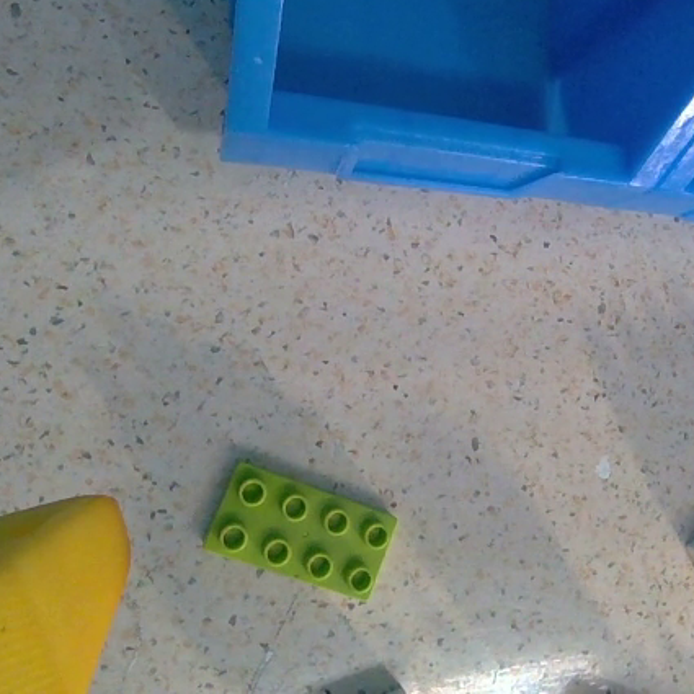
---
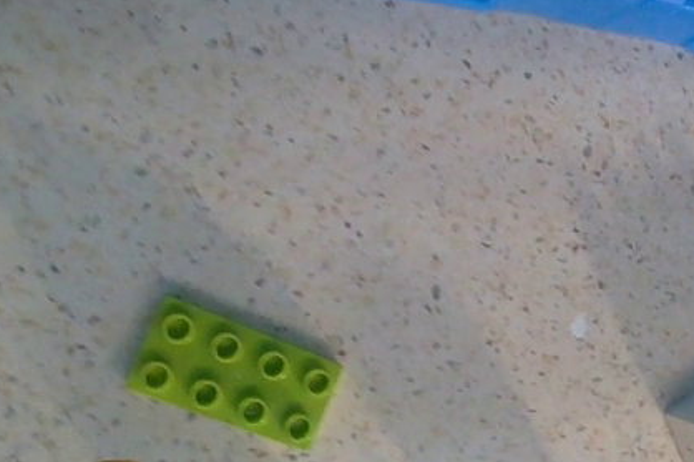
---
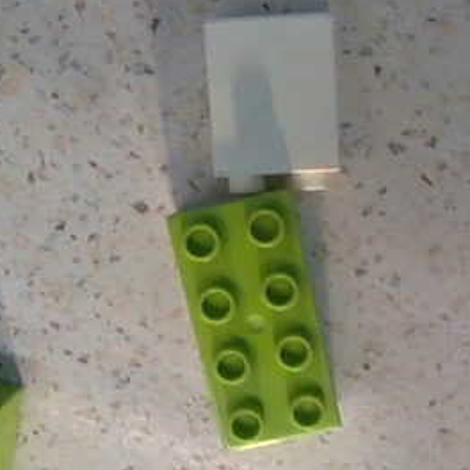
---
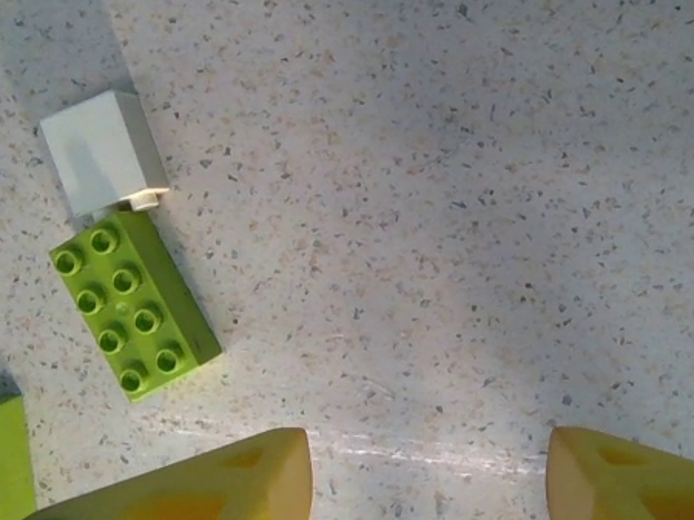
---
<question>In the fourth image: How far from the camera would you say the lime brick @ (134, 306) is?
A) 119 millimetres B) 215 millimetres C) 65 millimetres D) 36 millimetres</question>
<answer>B</answer>
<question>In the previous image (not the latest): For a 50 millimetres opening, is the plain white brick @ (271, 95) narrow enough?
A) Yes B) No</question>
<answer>A</answer>
